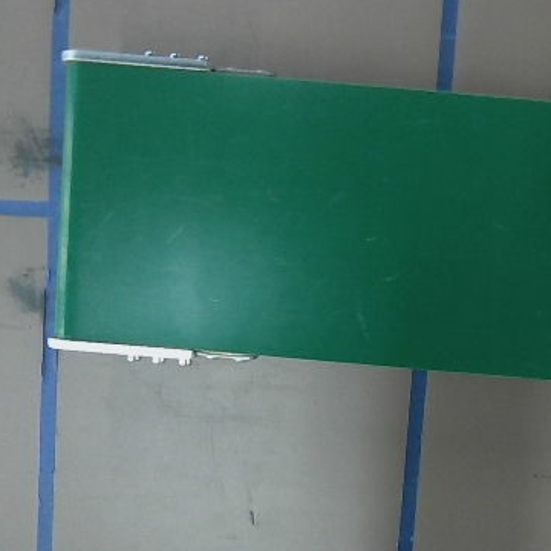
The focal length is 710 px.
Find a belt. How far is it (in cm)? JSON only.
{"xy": [458, 228], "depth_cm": 38.2}
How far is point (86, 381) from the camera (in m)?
0.46
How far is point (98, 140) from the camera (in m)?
0.38
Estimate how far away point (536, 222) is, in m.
0.38
